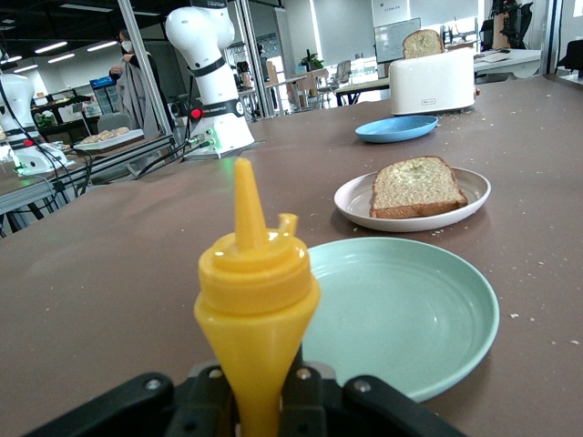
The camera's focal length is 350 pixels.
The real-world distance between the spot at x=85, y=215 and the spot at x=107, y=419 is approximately 76.6 cm.
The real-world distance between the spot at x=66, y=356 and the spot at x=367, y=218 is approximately 33.6 cm.
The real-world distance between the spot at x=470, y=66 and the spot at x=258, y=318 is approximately 107.6 cm.
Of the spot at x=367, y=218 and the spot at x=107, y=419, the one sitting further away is the spot at x=367, y=218.
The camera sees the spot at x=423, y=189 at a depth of 46.0 cm.
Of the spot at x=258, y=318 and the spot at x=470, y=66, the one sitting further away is the spot at x=470, y=66.
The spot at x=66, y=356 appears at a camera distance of 32.4 cm.
